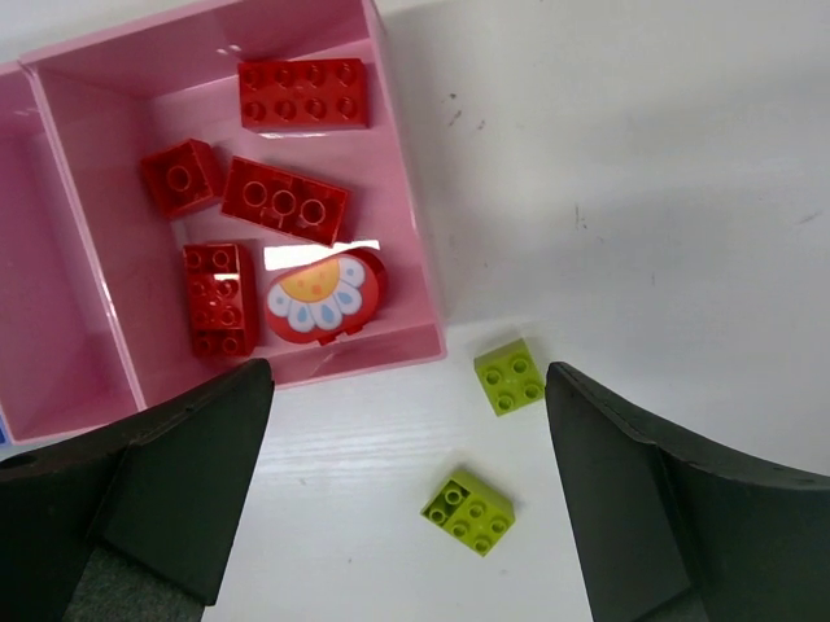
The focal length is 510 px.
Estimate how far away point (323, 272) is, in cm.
25.9
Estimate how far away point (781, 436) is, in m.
0.295
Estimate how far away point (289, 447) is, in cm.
31.9
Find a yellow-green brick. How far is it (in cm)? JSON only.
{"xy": [506, 369], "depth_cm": 28.1}
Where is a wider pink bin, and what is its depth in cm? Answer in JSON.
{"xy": [122, 93], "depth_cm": 26.3}
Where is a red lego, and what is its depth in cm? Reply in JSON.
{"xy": [283, 201], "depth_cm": 26.8}
